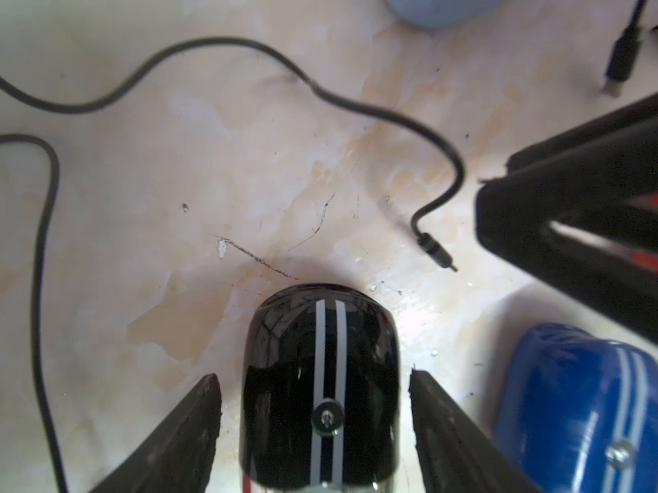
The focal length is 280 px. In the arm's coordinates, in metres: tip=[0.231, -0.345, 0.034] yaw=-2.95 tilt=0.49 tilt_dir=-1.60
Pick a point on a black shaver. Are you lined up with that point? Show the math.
Black shaver: pixel (320, 397)
Spot straight below the gripper: (311, 393)
Offset right in the image ≈ 0.002 m
Offset up in the image ≈ 0.004 m
Image right, in the arm's axes = (cos(yaw), sin(yaw)) = (cos(-2.95), sin(-2.95)) = (-0.982, -0.190)
Image up, in the arm's axes = (-sin(yaw), cos(yaw)) = (0.190, -0.982)
Move = offset right × image right + offset up × image up = 0.002 × (-0.982, -0.190) + 0.004 × (0.190, -0.982) = (-0.001, -0.004) m
Goal = tip + move = (0.231, -0.345) + (-0.001, -0.004) = (0.230, -0.349) m
Length of the move = √((-0.001)² + (-0.004)²) = 0.004 m
Lined up (within 0.02 m)? 0.004 < 0.02, so yes
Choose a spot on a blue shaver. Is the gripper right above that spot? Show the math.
Blue shaver: pixel (580, 410)
Spot straight below the gripper: (311, 393)
Offset right in the image ≈ 0.096 m
Offset up in the image ≈ -0.008 m
Image right, in the arm's axes = (cos(yaw), sin(yaw)) = (cos(-2.95), sin(-2.95)) = (-0.982, -0.190)
Image up, in the arm's axes = (-sin(yaw), cos(yaw)) = (0.190, -0.982)
Move = offset right × image right + offset up × image up = 0.096 × (-0.982, -0.190) + (-0.008) × (0.190, -0.982) = (-0.096, -0.010) m
Goal = tip + move = (0.231, -0.345) + (-0.096, -0.010) = (0.135, -0.355) m
Length of the move = √((-0.096)² + (-0.010)²) = 0.097 m
Lined up (within 0.02 m)? 0.097 ≥ 0.02, so no
